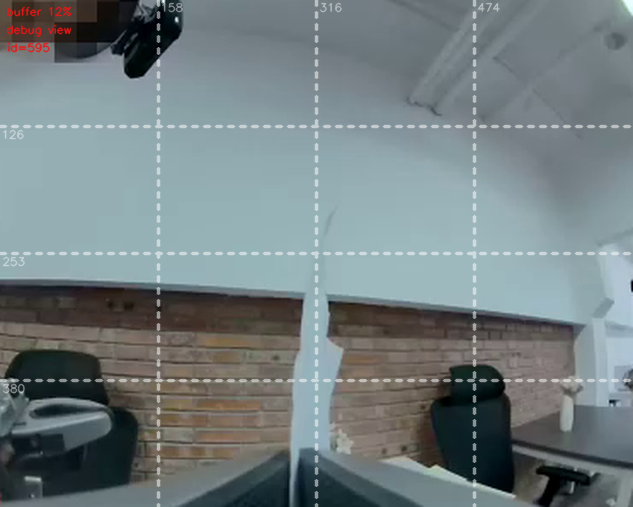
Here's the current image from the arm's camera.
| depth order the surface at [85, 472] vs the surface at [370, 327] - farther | the surface at [370, 327] |
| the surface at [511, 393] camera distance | 1217 mm |
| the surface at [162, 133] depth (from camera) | 1007 mm |
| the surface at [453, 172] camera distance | 1556 mm |
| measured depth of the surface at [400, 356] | 1080 mm |
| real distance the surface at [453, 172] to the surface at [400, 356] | 1184 mm |
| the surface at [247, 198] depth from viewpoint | 1004 mm |
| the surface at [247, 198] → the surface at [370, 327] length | 746 mm |
